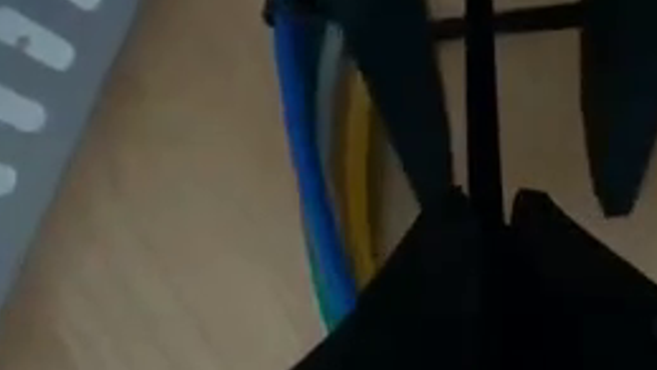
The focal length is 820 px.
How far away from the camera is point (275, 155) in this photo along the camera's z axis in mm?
175

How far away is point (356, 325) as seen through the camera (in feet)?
0.23

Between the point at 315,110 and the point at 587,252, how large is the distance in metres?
0.09

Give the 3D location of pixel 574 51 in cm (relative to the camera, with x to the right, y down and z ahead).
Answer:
(4.9, -2.6, 15.6)

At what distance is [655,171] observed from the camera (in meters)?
0.15

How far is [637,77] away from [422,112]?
0.095 feet

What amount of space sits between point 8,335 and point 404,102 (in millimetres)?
118

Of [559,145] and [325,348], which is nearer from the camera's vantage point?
[325,348]

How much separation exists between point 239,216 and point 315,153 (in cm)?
2.2

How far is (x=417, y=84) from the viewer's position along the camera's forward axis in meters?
0.11

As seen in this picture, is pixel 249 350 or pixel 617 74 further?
pixel 249 350

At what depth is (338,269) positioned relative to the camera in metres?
0.16

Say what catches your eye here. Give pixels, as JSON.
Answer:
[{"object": "cables", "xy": [358, 148]}]

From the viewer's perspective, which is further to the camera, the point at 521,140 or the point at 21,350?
the point at 21,350

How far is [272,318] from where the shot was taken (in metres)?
0.17

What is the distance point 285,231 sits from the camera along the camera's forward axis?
17.0cm

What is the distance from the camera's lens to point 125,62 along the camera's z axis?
19.3cm

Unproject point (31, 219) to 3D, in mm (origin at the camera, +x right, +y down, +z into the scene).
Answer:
(-63, 7, 187)
